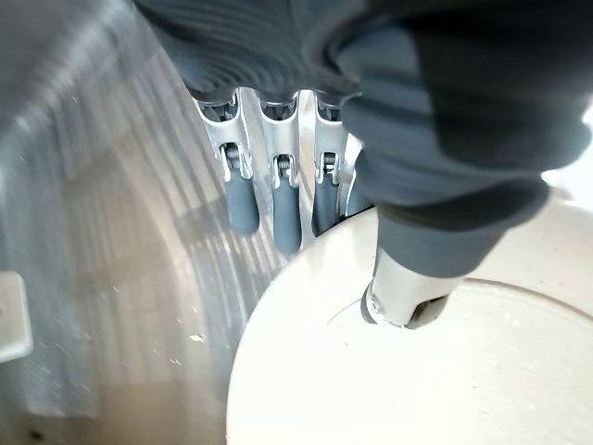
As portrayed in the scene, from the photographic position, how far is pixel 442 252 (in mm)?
71

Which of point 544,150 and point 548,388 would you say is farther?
point 548,388

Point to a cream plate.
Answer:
(418, 370)

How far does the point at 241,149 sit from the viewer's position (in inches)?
5.46

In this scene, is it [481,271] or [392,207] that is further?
[481,271]

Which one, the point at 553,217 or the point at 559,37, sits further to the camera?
the point at 553,217

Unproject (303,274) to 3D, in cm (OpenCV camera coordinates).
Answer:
(0.0, 1.8, 14.9)

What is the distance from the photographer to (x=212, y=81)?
8.2 centimetres

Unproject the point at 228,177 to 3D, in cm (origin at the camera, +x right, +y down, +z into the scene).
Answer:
(-3.7, -3.1, 14.4)

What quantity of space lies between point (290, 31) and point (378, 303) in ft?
0.273

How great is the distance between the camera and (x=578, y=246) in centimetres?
13.0

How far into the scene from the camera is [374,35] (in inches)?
1.84

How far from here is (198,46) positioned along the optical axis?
69 mm

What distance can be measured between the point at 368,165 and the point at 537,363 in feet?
0.471

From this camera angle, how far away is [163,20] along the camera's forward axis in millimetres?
64

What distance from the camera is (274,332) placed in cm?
14.8

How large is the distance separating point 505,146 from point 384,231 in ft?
0.106
